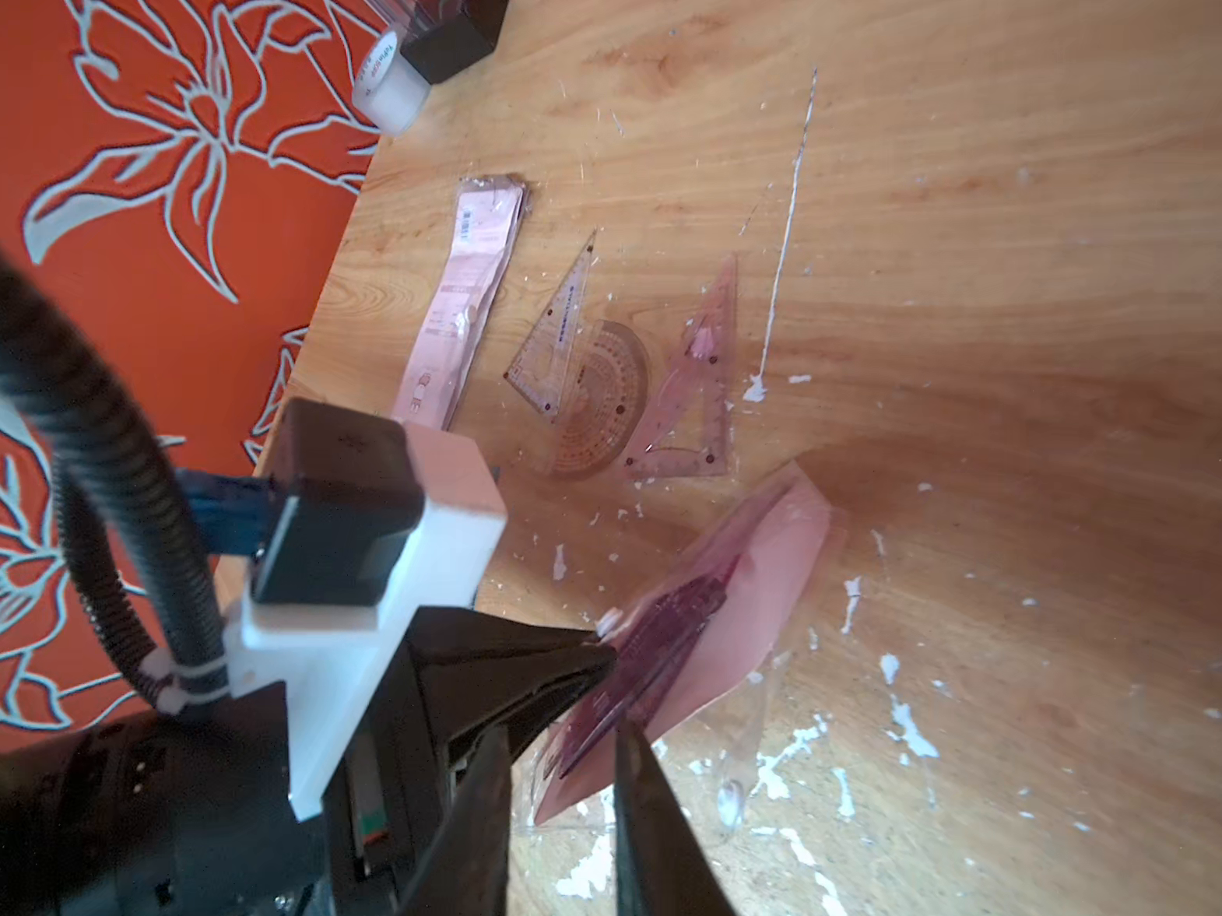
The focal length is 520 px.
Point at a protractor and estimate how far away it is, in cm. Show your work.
Pixel: (604, 413)
Endpoints: (575, 478), (634, 333)
Apparent size = sqrt((634 - 575)^2 + (478 - 333)^2) = 157 px
Real size: about 9.0 cm
Depth = focal length * real size / apparent size = 520 * 9.0 / 157 = 29.8 cm
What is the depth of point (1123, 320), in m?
0.184
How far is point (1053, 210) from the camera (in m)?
0.205
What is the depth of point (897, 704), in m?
0.194
